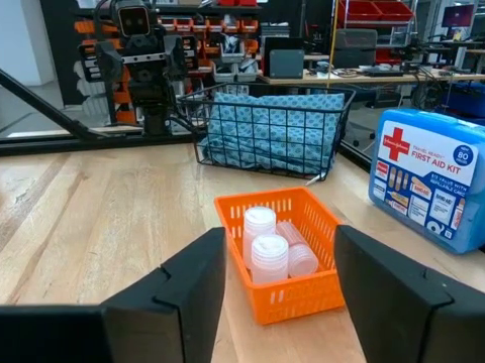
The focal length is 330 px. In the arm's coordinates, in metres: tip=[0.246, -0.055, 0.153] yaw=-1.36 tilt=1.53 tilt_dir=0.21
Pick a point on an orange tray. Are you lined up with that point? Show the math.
Orange tray: at (299, 296)
Going straight down, the gripper lands: below the picture
Error right in the picture ≈ 0.030 m
Error up in the picture ≈ 0.115 m
Picture right, in the arm's axes = (cos(yaw), sin(yaw)) = (cos(-1.36), sin(-1.36)) = (0.209, -0.978)
Picture up, in the arm's axes = (-sin(yaw), cos(yaw)) = (0.978, 0.209)
Move = error right · picture right + error up · picture up = 0.030 · (0.209, -0.978) + 0.115 · (0.978, 0.209) = (0.119, -0.005) m
Target = tip + move = (0.246, -0.055) + (0.119, -0.005) = (0.365, -0.060) m
Distance to move = √(0.119² + (-0.005)²) = 0.119 m
Lined up (within 0.02 m)? 0.119 ≥ 0.02, so no
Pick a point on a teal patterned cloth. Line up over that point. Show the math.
Teal patterned cloth: at (268, 137)
Going straight down, the gripper lands: below the picture
Error right in the picture ≈ 0.020 m
Error up in the picture ≈ 0.439 m
Picture right, in the arm's axes = (cos(yaw), sin(yaw)) = (cos(-1.36), sin(-1.36)) = (0.209, -0.978)
Picture up, in the arm's axes = (-sin(yaw), cos(yaw)) = (0.978, 0.209)
Move = error right · picture right + error up · picture up = 0.020 · (0.209, -0.978) + 0.439 · (0.978, 0.209) = (0.434, 0.072) m
Target = tip + move = (0.246, -0.055) + (0.434, 0.072) = (0.680, 0.017) m
Distance to move = √(0.434² + 0.072²) = 0.440 m
Lined up to begin with (within 0.02 m)? 0.440 ≥ 0.02, so no
